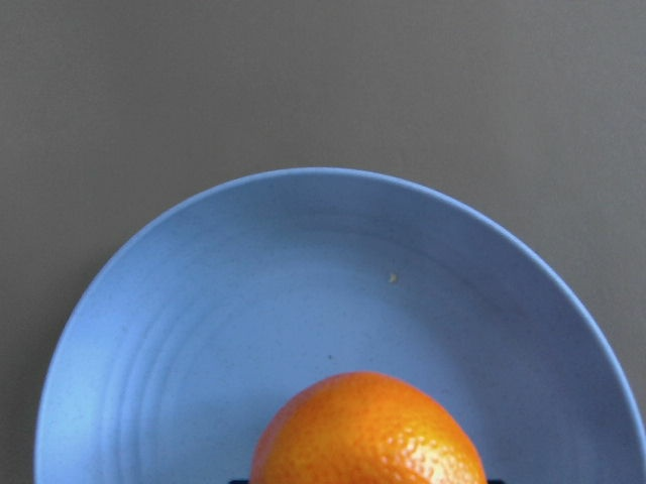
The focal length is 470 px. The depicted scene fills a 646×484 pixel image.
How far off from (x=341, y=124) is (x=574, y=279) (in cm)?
11.6

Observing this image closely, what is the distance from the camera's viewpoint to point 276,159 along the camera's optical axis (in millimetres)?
213

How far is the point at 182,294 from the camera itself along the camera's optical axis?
20.2cm

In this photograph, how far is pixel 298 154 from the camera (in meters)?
0.211

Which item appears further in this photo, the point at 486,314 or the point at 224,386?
the point at 224,386

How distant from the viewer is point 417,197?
0.569ft

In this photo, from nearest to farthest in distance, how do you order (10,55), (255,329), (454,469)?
(454,469)
(255,329)
(10,55)

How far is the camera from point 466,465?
12.0cm

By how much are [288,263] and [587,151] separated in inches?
5.12

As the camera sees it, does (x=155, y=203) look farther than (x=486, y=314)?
Yes

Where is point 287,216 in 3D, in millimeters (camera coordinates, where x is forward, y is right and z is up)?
(191, -15, 10)

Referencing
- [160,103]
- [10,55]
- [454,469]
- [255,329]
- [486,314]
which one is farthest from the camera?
[10,55]

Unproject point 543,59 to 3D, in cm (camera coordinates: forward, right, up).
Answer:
(19.3, 9.1, 7.5)

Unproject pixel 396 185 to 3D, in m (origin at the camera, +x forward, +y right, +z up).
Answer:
(0.173, 0.027, 0.021)

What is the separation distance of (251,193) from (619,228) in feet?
0.475

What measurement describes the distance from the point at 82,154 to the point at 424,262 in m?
0.175

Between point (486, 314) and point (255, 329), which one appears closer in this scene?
point (486, 314)

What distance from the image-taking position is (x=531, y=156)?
191 mm

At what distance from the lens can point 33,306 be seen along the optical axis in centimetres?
23.1

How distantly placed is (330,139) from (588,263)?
118 millimetres

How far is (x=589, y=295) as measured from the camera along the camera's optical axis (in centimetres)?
18.3

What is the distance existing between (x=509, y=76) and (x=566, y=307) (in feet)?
0.321

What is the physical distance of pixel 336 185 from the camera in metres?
0.180
